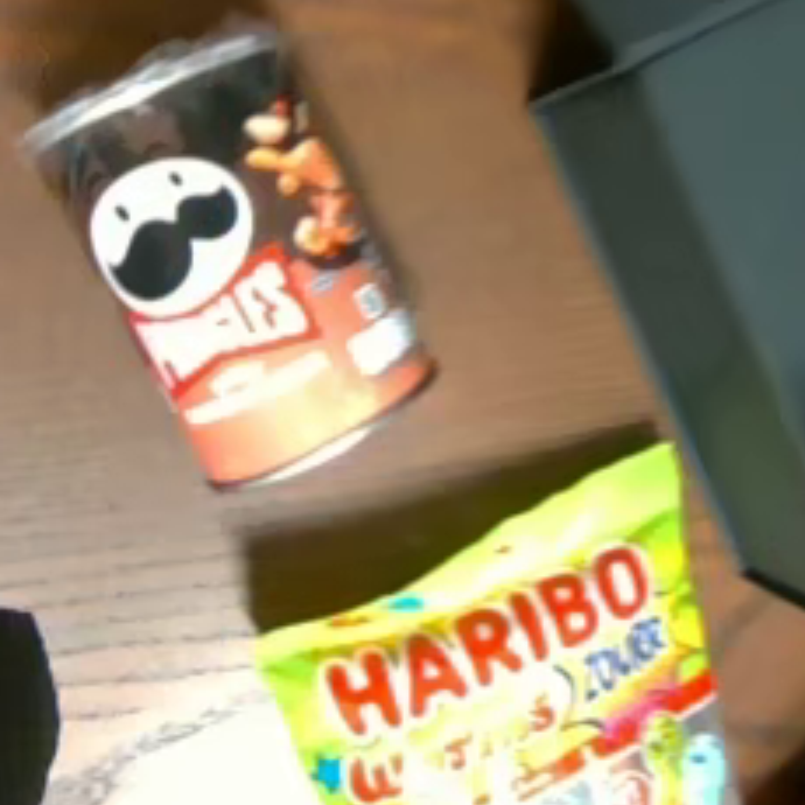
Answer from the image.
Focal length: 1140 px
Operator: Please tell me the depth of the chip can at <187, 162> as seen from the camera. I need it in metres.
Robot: approx. 0.268 m
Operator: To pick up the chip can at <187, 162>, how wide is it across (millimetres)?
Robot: approx. 63 mm
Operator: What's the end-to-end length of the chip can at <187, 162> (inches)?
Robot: approx. 4.1 in
